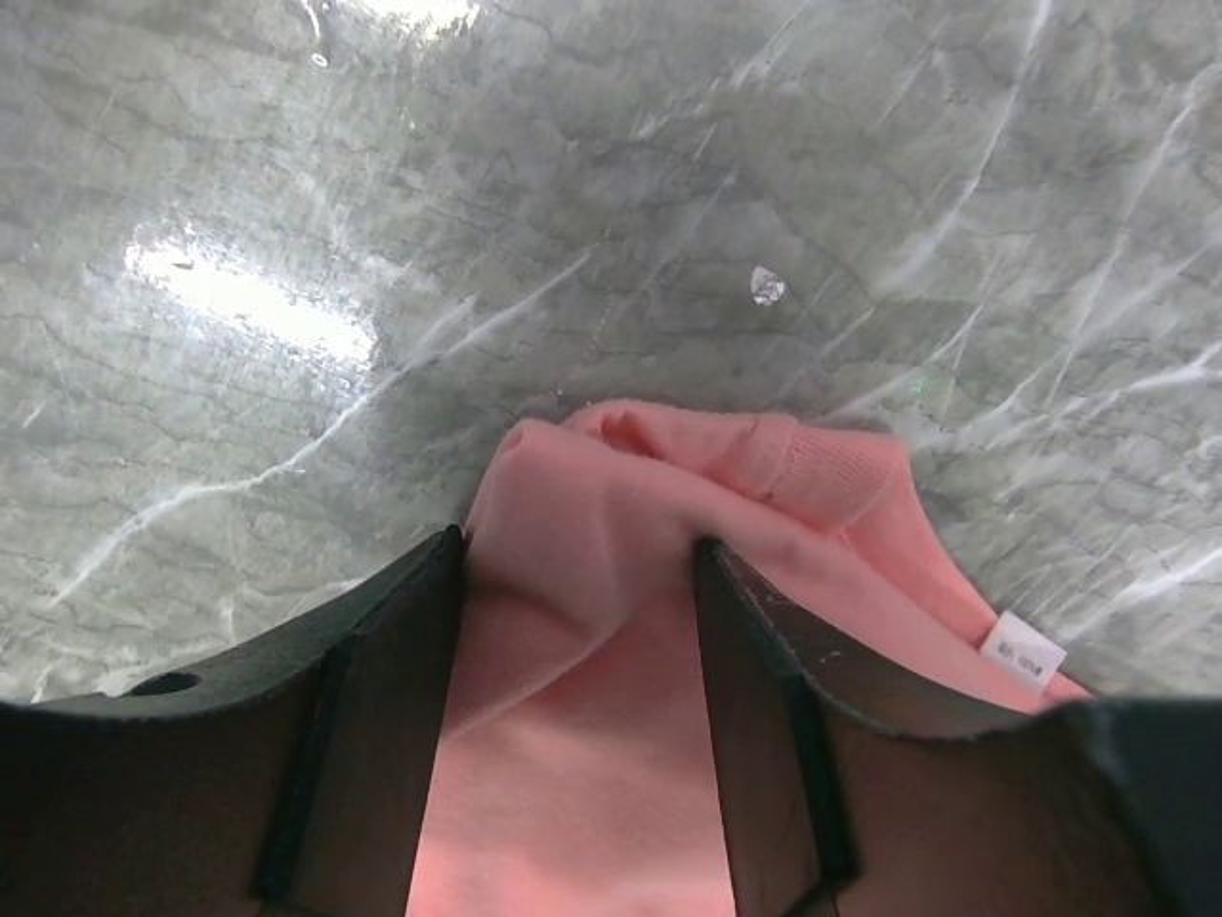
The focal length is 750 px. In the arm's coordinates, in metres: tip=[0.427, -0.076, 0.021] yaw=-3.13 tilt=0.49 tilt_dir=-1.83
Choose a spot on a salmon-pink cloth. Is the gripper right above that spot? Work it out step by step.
Salmon-pink cloth: pixel (575, 791)
Where the gripper would land: (578, 552)
Gap right in the image: about -0.003 m
Gap up in the image: about -0.056 m
Image right, in the arm's axes = (cos(yaw), sin(yaw)) = (cos(-3.13), sin(-3.13)) = (-1.000, -0.012)
Image up, in the arm's axes = (-sin(yaw), cos(yaw)) = (0.012, -1.000)
Move = gap right * image right + gap up * image up = -0.003 * (-1.000, -0.012) + (-0.056) * (0.012, -1.000) = (0.002, 0.056) m
Goal = tip + move = (0.427, -0.076) + (0.002, 0.056) = (0.429, -0.020) m
Distance to move = sqrt(0.002^2 + 0.056^2) = 0.056 m
Lined up (within 0.02 m)? 0.056 >= 0.02, so no
